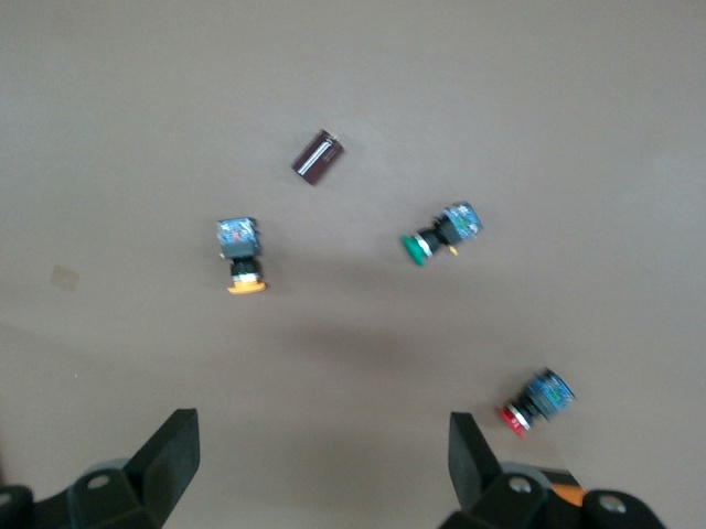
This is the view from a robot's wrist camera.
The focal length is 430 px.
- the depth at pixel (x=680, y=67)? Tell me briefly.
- 44.0 centimeters, roughly.
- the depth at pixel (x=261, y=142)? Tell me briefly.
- 45.5 centimeters, roughly.
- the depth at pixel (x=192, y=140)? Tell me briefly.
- 45.5 centimeters, roughly.
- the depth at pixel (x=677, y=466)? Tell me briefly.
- 50.8 centimeters, roughly.
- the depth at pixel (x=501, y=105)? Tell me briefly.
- 44.7 centimeters, roughly.
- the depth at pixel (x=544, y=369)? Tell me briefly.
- 49.0 centimeters, roughly.
